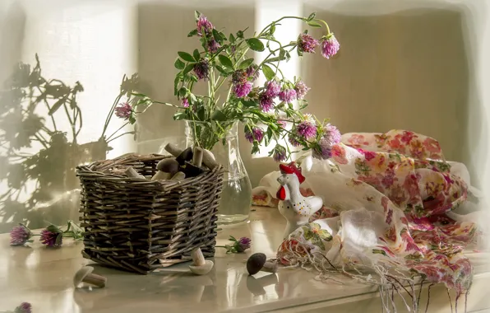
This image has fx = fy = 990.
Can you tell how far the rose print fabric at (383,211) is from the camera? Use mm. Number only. 1359
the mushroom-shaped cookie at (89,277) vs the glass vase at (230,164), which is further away glass vase
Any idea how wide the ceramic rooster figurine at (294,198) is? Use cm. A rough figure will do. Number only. 6
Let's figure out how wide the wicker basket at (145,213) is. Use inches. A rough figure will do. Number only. 7
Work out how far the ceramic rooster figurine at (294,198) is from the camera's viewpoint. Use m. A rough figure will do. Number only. 1.30
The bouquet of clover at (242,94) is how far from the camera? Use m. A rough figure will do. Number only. 1.29
